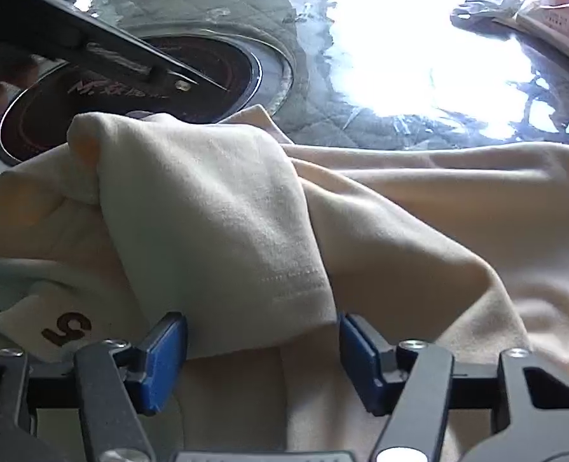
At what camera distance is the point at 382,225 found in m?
0.164

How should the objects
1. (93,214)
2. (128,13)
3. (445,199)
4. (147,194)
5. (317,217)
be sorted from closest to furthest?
(147,194) < (317,217) < (93,214) < (445,199) < (128,13)

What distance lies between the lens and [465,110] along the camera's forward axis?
317 mm

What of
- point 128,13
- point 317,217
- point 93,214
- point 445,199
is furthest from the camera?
point 128,13

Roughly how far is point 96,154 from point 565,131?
30.9 cm

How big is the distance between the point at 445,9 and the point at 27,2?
0.465 metres

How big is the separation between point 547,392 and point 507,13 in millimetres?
490

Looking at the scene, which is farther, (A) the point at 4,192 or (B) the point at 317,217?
(A) the point at 4,192

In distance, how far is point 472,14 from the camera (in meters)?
0.450

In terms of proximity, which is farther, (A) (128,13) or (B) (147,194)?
(A) (128,13)

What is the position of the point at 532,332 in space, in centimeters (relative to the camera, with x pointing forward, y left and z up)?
(17.7, -10.5, -4.3)

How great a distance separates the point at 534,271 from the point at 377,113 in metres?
0.164

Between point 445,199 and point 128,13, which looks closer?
point 445,199

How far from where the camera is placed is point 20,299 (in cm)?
19.0

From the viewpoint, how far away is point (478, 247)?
20.9 cm

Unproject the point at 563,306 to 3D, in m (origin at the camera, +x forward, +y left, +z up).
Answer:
(0.184, -0.125, -0.035)

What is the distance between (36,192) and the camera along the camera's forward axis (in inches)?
7.63

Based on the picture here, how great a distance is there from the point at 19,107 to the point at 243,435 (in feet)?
1.211

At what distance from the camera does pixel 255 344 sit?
144 millimetres

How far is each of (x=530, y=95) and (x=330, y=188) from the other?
0.256 m

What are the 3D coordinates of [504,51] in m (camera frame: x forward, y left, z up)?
(0.394, -0.212, 0.169)

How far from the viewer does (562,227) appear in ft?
0.692

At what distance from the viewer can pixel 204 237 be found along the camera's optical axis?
144mm
